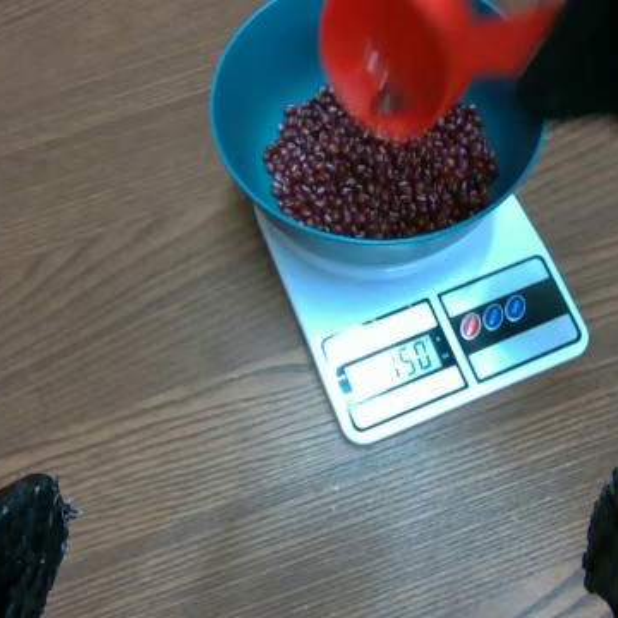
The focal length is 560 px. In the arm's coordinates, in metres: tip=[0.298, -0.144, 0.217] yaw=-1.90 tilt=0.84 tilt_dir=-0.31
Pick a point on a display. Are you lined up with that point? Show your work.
Display: pixel (409, 361)
Going straight down, the gripper lands at: (342, 526)
Offset right in the image ≈ 0.038 m
Offset up in the image ≈ 0.088 m
Image right, in the arm's axes = (cos(yaw), sin(yaw)) = (cos(-1.90), sin(-1.90)) = (-0.323, -0.946)
Image up, in the arm's axes = (-sin(yaw), cos(yaw)) = (0.946, -0.323)
Move = offset right · image right + offset up · image up = 0.038 · (-0.323, -0.946) + 0.088 · (0.946, -0.323) = (0.071, -0.064) m
Target = tip + move = (0.298, -0.144) + (0.071, -0.064) = (0.369, -0.208) m
Distance to move = √(0.071² + (-0.064)²) = 0.096 m
Lined up (within 0.02 m)? 0.096 ≥ 0.02, so no
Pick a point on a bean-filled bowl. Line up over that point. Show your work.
Bean-filled bowl: pixel (375, 199)
Going straight down, the gripper lands at: (342, 526)
Offset right in the image ≈ 0.017 m
Offset up in the image ≈ 0.166 m
Image right, in the arm's axes = (cos(yaw), sin(yaw)) = (cos(-1.90), sin(-1.90)) = (-0.323, -0.946)
Image up, in the arm's axes = (-sin(yaw), cos(yaw)) = (0.946, -0.323)
Move = offset right · image right + offset up · image up = 0.017 · (-0.323, -0.946) + 0.166 · (0.946, -0.323) = (0.152, -0.070) m
Target = tip + move = (0.298, -0.144) + (0.152, -0.070) = (0.450, -0.214) m
Distance to move = √(0.152² + (-0.070)²) = 0.167 m
Lined up before the move (within 0.02 m)? 0.167 ≥ 0.02, so no
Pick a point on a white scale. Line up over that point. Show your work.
White scale: pixel (435, 328)
Going straight down, the gripper lands at: (342, 526)
Offset right in the image ≈ 0.052 m
Offset up in the image ≈ 0.107 m
Image right, in the arm's axes = (cos(yaw), sin(yaw)) = (cos(-1.90), sin(-1.90)) = (-0.323, -0.946)
Image up, in the arm's axes = (-sin(yaw), cos(yaw)) = (0.946, -0.323)
Move = offset right · image right + offset up · image up = 0.052 · (-0.323, -0.946) + 0.107 · (0.946, -0.323) = (0.084, -0.084) m
Target = tip + move = (0.298, -0.144) + (0.084, -0.084) = (0.382, -0.228) m
Distance to move = √(0.084² + (-0.084)²) = 0.119 m
Lined up before the move (within 0.02 m)? 0.119 ≥ 0.02, so no
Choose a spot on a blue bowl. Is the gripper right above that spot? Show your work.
Blue bowl: pixel (268, 78)
Going straight down, the gripper lands at: (342, 526)
Offset right in the image ≈ -0.042 m
Offset up in the image ≈ 0.237 m
Image right, in the arm's axes = (cos(yaw), sin(yaw)) = (cos(-1.90), sin(-1.90)) = (-0.323, -0.946)
Image up, in the arm's axes = (-sin(yaw), cos(yaw)) = (0.946, -0.323)
Move = offset right · image right + offset up · image up = -0.042 · (-0.323, -0.946) + 0.237 · (0.946, -0.323) = (0.238, -0.037) m
Target = tip + move = (0.298, -0.144) + (0.238, -0.037) = (0.536, -0.181) m
Distance to move = √(0.238² + (-0.037)²) = 0.241 m
Lined up (within 0.02 m)? 0.241 ≥ 0.02, so no
